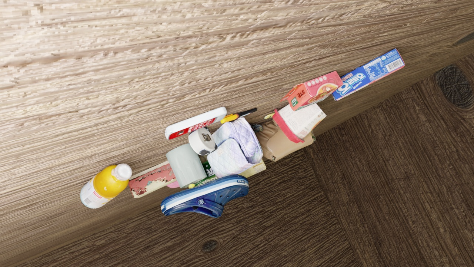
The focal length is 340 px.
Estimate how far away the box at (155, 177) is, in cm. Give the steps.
Endpoints: (130, 189), (172, 170)
Actual size ≈ 14.3 cm
Size in pixels = √((172 − 130)² + (189 − 170)²) = 46 px
Distance = focal length × actual size / size in pixels = 340 × 14.3 / 46 = 105.7 cm
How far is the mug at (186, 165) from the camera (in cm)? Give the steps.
Endpoints: (178, 146), (194, 183)
Actual size ≈ 11.4 cm
Size in pixels = √((194 − 178)² + (183 − 146)²) = 40 px
Distance = focal length × actual size / size in pixels = 340 × 11.4 / 40 = 96.9 cm
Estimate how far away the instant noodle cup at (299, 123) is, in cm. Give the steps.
Endpoints: (283, 133), (317, 104)
Actual size ≈ 13.2 cm
Size in pixels = √((317 − 283)² + (133 − 104)²) = 45 px
Distance = focal length × actual size / size in pixels = 340 × 13.2 / 45 = 99.7 cm
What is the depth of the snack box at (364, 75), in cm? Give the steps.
Endpoints: (332, 93), (402, 57)
Actual size ≈ 22.6 cm
Size in pixels = √((402 − 332)² + (93 − 57)²) = 79 px
Distance = focal length × actual size / size in pixels = 340 × 22.6 / 79 = 97.3 cm
